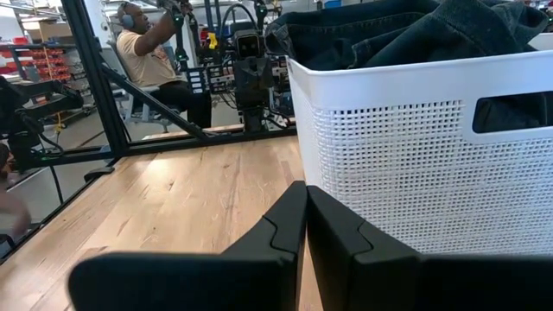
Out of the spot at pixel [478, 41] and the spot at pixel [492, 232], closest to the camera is the spot at pixel [478, 41].
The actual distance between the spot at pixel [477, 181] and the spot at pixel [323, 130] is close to 12.2 centimetres.
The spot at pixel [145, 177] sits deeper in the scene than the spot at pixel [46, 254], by 21.3 centimetres.
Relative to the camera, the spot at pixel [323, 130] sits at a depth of 19.5 centimetres.
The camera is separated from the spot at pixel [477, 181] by 20.4 centimetres.
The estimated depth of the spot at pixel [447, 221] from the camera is 22.0 centimetres.
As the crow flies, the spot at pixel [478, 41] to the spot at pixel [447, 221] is 13.4 centimetres.
